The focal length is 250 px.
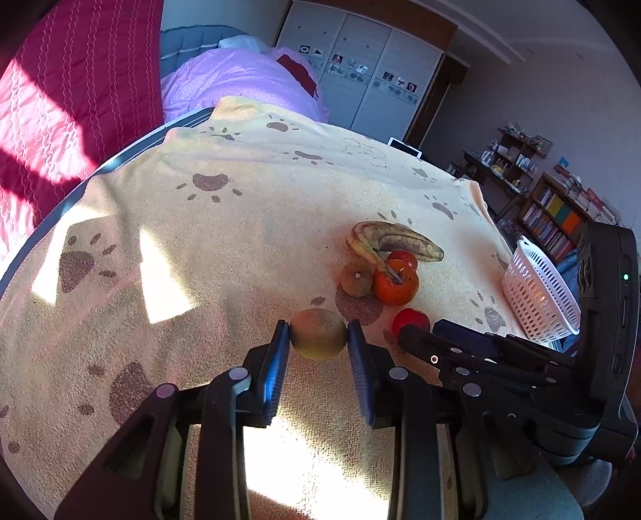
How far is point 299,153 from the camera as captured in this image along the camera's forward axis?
0.34m

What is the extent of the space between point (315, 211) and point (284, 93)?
0.96 metres

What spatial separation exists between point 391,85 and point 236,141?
370.4 centimetres

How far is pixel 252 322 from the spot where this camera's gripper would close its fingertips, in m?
0.05

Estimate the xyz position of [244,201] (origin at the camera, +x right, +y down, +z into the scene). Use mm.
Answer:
(-74, -63, 234)

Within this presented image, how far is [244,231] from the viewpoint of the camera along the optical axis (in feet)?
0.67

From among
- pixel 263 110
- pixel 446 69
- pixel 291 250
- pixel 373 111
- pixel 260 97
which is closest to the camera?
pixel 291 250

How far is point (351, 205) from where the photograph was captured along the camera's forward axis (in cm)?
28.8

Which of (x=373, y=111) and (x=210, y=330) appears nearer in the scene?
(x=210, y=330)

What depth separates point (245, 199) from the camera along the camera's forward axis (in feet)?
0.78

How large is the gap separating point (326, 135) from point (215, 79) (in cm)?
93.7

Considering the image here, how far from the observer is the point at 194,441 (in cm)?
8.3

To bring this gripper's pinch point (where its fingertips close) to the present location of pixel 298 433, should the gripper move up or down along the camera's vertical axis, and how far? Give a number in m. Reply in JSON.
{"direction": "down", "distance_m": 0.056}

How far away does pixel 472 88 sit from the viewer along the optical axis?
302.5cm

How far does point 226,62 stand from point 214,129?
1086 millimetres

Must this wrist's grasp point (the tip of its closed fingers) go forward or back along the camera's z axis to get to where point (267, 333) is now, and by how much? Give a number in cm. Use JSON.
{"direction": "forward", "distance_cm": 1.9}

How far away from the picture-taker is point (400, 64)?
100.84 inches

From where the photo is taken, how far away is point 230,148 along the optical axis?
29.6 centimetres

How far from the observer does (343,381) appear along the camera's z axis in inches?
5.56

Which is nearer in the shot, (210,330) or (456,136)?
(210,330)

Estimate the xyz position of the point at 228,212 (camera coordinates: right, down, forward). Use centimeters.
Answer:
(-8.3, -4.8, 21.5)

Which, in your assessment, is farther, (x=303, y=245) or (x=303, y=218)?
(x=303, y=218)

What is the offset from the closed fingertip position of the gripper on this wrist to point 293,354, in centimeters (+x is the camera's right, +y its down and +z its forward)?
(-1.5, 2.1, 1.3)

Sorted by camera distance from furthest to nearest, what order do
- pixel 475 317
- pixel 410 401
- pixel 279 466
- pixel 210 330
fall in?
1. pixel 475 317
2. pixel 210 330
3. pixel 279 466
4. pixel 410 401

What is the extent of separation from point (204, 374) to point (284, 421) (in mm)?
50

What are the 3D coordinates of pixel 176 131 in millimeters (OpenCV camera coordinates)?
(-208, -196, 281)

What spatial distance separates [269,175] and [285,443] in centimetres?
26.4
